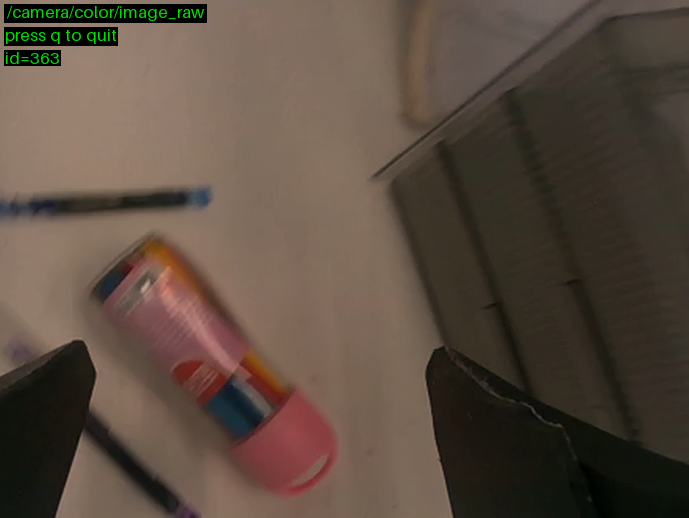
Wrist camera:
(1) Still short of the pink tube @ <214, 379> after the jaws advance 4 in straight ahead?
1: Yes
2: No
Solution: 2: No
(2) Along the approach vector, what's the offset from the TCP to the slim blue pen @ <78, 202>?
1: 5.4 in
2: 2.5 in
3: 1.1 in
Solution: 1: 5.4 in
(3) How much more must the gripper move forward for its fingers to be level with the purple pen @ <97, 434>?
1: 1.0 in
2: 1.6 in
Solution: 2: 1.6 in
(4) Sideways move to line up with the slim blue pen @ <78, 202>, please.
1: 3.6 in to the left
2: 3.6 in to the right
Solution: 1: 3.6 in to the left
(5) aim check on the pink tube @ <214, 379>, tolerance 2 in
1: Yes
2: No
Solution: 2: No
